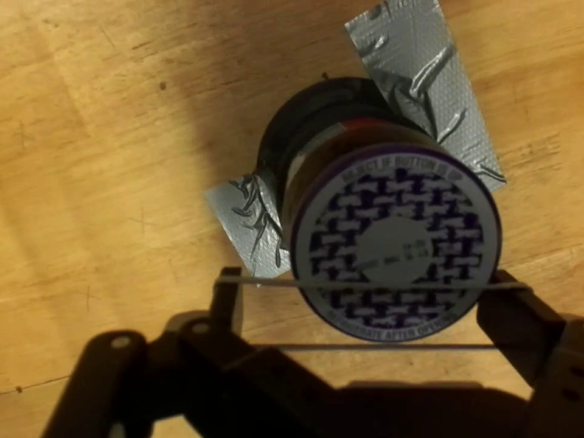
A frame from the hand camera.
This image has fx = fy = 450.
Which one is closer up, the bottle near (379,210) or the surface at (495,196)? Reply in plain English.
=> The bottle near (379,210) is nearer the lens.
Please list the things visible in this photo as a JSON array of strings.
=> ["jar with a purple and white lid", "dark round base beneath the jar", "strips of silver tape", "wooden surface", "black gripper fingers", "thin bands stretched between the gripper fingers"]
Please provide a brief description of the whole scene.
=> A jar with a purple and white woven-pattern lid is seen from above on a light wooden surface. A dark round base is visible beside and beneath it, with strips of silver tape on either side. The black fingers of a gripper, with thin bands stretched between them, reach in from the bottom of the image.
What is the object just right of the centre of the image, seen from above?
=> A jar with a patterned lid
